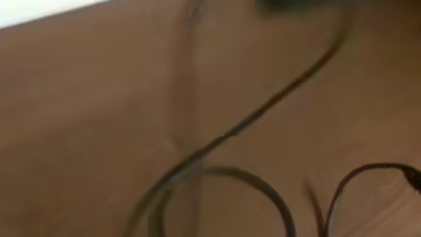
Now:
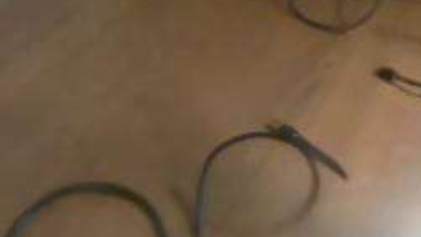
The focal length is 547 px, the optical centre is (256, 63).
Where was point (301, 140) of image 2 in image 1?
out of view
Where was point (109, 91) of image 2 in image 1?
[276, 93]
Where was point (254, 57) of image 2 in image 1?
[403, 107]
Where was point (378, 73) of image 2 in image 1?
out of view
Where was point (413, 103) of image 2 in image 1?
out of view
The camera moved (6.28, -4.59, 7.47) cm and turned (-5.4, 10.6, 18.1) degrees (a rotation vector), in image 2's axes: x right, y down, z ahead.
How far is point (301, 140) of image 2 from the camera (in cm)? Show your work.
Same point in image 1: out of view, so can't triangulate
Depth by eye ≈ 59.5 cm
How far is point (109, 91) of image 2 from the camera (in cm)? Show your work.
Same point in image 1: (276, 93)
Lens distortion: small
Without the rotation = (276, 93) rotated by (5.4, -10.6, -18.1) degrees = (176, 50)
Disparity in x = 176 - 109 = 67 px
Pixels from centre = 176 - 256 = -80 px
Depth = (focal length × move right - pixels from centre × move ahead) / disparity = (547 × 6.28 - (-80) × 7.47) / 67 = (3435.16 - (-597.6)) / 67 = 4032.76 / 67 = 60.2 cm
